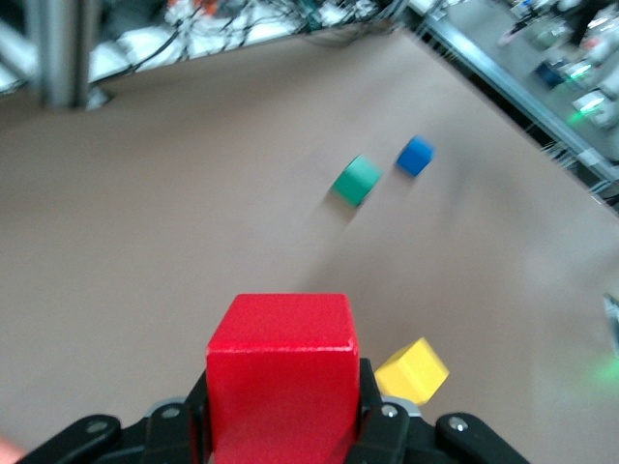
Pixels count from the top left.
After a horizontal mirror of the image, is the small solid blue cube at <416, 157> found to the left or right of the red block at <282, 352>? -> Left
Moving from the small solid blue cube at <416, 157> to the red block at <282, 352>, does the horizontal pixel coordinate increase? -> No
